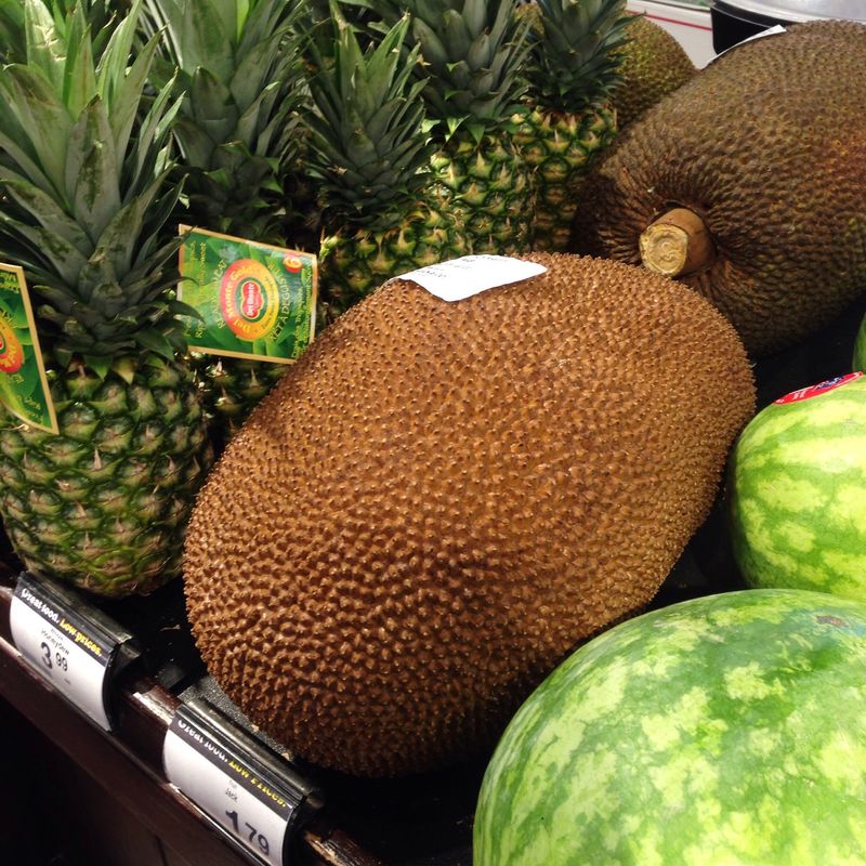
Query: From this vantage point, how far off is the brown jackfruit at x=458, y=504?
Result: 764mm
Query: Say the depth of the pineapple body at x=383, y=256.
Result: 1002mm
Query: Pick the farther one: pixel x=844, y=181 or the white label on jackfruit at x=472, y=275.
Result: Pixel x=844, y=181
Query: depth check: pixel x=822, y=471 vs pixel x=558, y=95, which is farther
Result: Pixel x=558, y=95
Query: Camera distance of pixel x=766, y=219?
Result: 1077mm
Query: The white label on jackfruit at x=472, y=275 to the brown jackfruit at x=458, y=504, how far?
Result: 205mm
